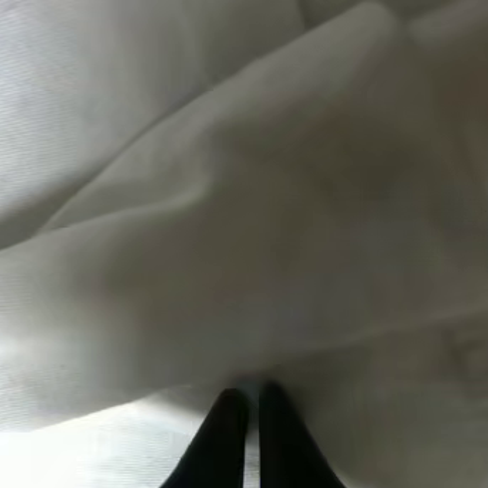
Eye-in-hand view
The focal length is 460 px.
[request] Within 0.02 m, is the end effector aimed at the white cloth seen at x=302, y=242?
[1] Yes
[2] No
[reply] 2
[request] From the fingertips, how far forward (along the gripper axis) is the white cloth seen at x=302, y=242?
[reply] 0.6 cm
